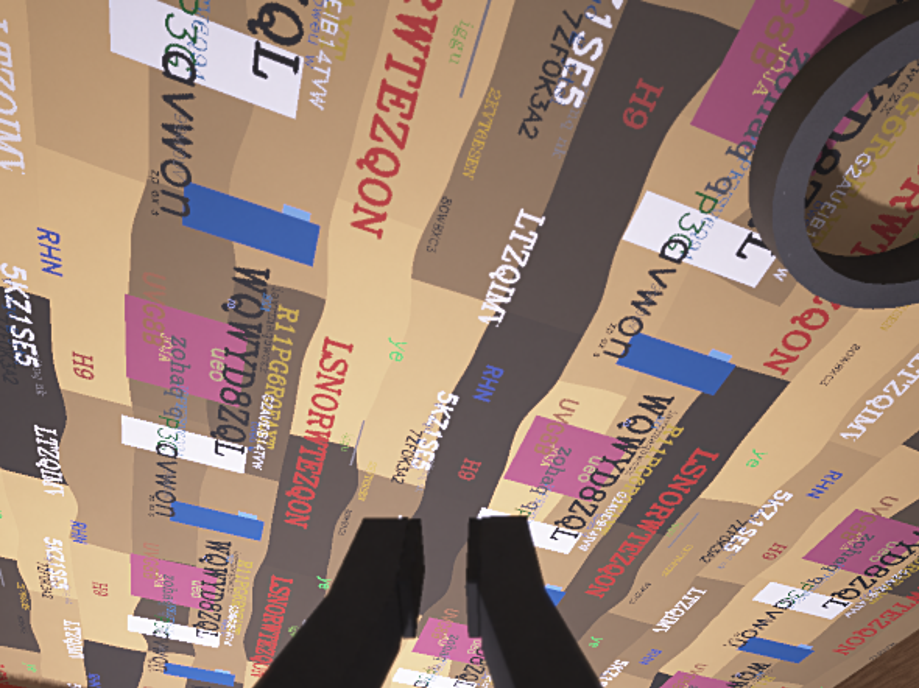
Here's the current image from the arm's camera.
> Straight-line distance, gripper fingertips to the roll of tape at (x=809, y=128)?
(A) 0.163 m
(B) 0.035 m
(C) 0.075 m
A
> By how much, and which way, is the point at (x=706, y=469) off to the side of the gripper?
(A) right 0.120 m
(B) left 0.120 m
A
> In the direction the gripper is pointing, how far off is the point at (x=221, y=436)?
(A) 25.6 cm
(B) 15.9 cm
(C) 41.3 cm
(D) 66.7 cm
B
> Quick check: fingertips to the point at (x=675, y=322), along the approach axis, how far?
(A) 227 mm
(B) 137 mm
B
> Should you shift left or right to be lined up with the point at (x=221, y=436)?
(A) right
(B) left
B
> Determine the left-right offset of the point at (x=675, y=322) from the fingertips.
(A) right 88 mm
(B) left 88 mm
A
